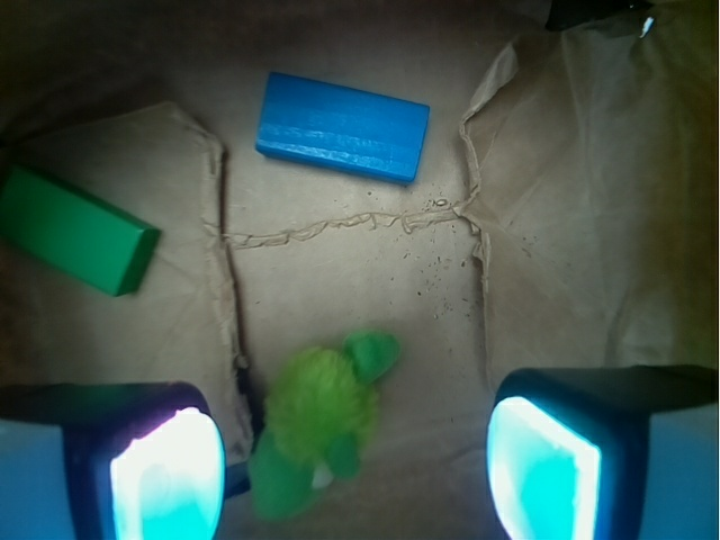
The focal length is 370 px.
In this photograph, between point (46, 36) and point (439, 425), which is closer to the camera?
point (46, 36)

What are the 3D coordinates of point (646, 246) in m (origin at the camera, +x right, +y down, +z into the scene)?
(0.124, -0.011, 0.143)

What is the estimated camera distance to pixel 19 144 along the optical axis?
0.476ft

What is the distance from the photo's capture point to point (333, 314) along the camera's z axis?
0.16 meters

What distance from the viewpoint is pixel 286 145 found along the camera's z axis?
0.14 m

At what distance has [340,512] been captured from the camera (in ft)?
0.52

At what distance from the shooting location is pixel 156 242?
154mm

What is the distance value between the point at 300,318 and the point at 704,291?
0.16 metres

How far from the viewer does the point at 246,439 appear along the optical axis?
0.474ft

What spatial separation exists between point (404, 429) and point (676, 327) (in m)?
0.12

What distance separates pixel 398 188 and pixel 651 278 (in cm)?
10.9

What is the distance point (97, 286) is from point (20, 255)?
0.155ft

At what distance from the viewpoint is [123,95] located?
145mm

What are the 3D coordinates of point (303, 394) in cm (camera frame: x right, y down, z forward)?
(-1.4, 4.2, 12.9)

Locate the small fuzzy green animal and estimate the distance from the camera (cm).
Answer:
[321, 422], 12.6 cm

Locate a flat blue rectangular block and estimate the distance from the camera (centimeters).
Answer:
[343, 125], 13.8 centimeters

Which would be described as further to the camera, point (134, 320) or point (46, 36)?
point (134, 320)

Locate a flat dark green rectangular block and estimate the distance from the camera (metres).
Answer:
(73, 231), 0.140 metres

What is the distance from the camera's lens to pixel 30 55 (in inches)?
4.60
